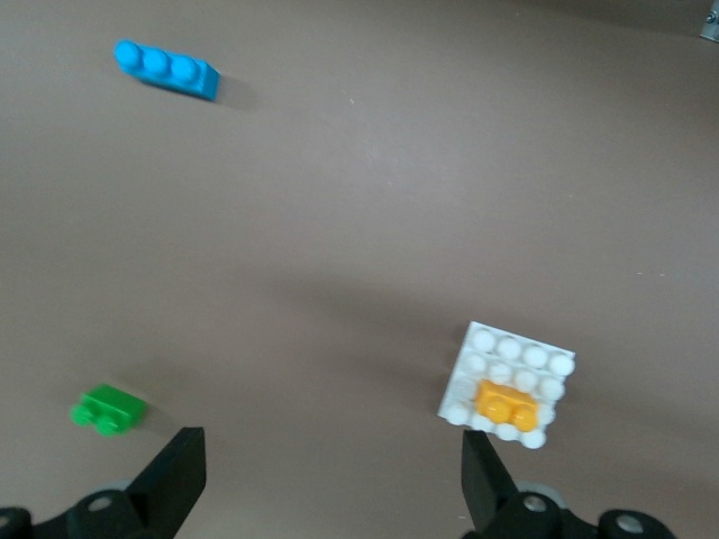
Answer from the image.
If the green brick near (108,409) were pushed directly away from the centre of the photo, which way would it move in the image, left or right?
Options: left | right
left
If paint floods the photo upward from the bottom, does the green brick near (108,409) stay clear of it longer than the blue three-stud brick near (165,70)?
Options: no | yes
no
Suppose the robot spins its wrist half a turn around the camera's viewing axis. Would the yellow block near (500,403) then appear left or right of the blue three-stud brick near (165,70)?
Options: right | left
left
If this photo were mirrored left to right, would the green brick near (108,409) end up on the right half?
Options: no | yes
yes
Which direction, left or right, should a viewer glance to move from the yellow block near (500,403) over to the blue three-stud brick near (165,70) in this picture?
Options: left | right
left
